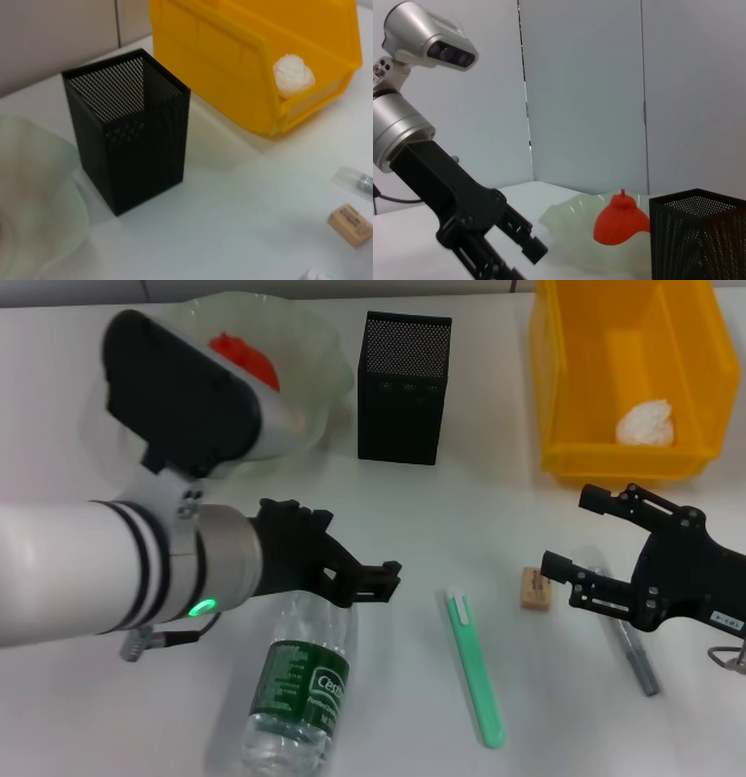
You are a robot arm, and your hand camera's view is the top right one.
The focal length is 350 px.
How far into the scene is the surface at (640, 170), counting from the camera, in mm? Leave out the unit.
716
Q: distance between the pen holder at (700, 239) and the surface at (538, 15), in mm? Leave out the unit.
730
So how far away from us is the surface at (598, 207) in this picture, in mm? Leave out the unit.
586
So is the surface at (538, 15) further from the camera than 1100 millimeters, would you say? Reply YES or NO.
NO
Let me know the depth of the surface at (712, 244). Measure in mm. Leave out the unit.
323
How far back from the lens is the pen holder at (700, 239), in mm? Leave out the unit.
320
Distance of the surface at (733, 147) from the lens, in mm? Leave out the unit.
560
